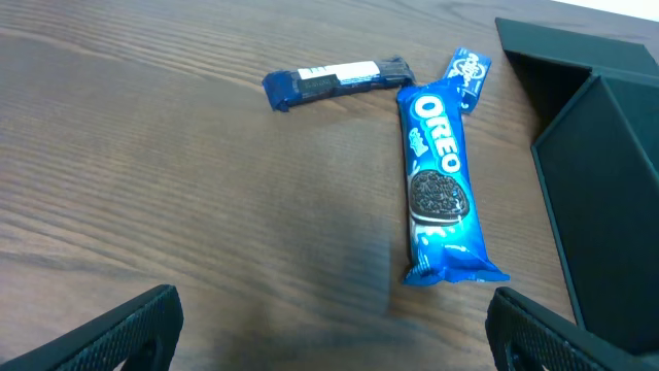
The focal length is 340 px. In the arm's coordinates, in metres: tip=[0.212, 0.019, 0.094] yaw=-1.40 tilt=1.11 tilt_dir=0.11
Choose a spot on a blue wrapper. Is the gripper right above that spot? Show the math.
Blue wrapper: pixel (447, 243)
Where the gripper would land: (307, 366)
Offset right in the picture ≈ 0.075 m
Offset up in the picture ≈ 0.059 m
Picture right, in the arm's axes = (cos(yaw), sin(yaw)) = (cos(-1.40), sin(-1.40)) = (0.170, -0.985)
Picture up, in the arm's axes = (-sin(yaw), cos(yaw)) = (0.985, 0.170)
Move = offset right * picture right + offset up * picture up = 0.075 * (0.170, -0.985) + 0.059 * (0.985, 0.170) = (0.071, -0.064) m
New position = tip + move = (0.212, 0.019) + (0.071, -0.064) = (0.283, -0.045) m
Length of the move = sqrt(0.071^2 + (-0.064)^2) = 0.096 m
Lined up (within 0.02 m)? 0.096 >= 0.02, so no
